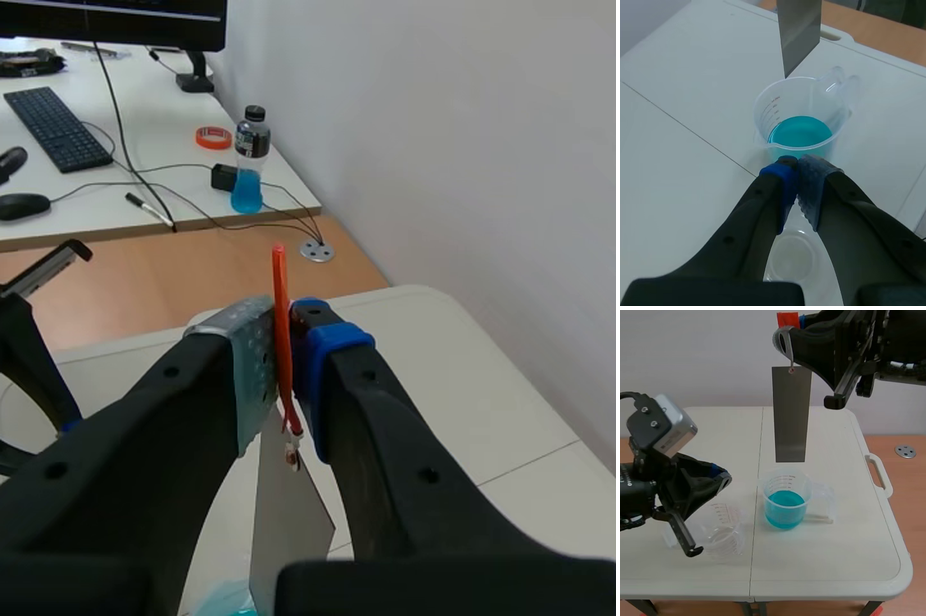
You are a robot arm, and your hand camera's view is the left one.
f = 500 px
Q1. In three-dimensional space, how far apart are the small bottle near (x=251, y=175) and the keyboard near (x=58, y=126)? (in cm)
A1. My estimate is 51 centimeters.

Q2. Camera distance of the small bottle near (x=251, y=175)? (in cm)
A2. Its depth is about 106 centimeters.

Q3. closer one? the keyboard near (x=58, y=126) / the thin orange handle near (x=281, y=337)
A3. Closer: the thin orange handle

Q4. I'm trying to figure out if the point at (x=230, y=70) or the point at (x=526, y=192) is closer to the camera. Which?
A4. The closer one is the point at (x=526, y=192).

